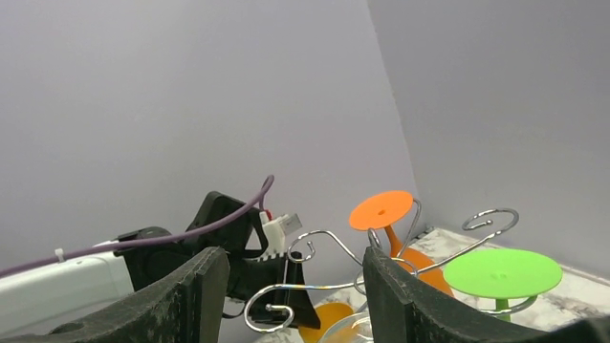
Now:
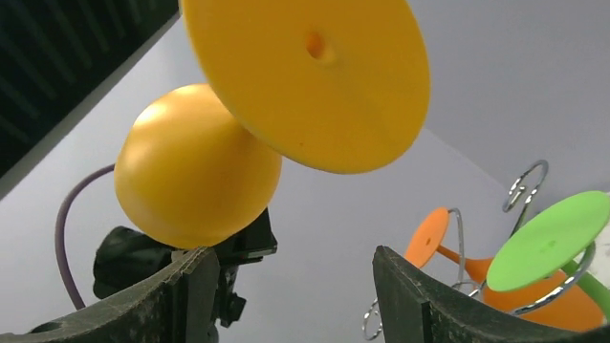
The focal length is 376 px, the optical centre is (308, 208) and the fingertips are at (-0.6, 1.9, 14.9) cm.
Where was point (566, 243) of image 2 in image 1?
[516, 283]
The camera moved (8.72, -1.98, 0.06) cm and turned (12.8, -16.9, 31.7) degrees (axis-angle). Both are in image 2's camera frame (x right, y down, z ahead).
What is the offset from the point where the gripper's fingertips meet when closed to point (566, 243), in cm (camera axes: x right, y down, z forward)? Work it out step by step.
Match in image 1: (516, 283)
Lens distortion: small
Corrected for the turn = (516, 283) rotated by (-12.8, 16.9, -31.7) degrees = (743, 204)
Parallax in x = 743 − 566 = 177 px
Pixels from centre = 743 − 308 = 435 px
Depth = (focal length × move right − pixels from centre × move ahead) ÷ parallax = (376 × 8.72 − 435 × 0.06) ÷ 177 = (3278.72 − 26.1) ÷ 177 = 3252.62 ÷ 177 = 18.4 cm
Right of the camera ≈ 12.8 cm
Down from the camera ≈ 1.7 cm
From the fingertips = (right, down, depth) − fingertips = (12.8, 1.7, 18.4) − (-0.6, 1.9, 14.9) = (13.4, -0.2, 3.5) cm
Would the fingertips close on that exact spot? no
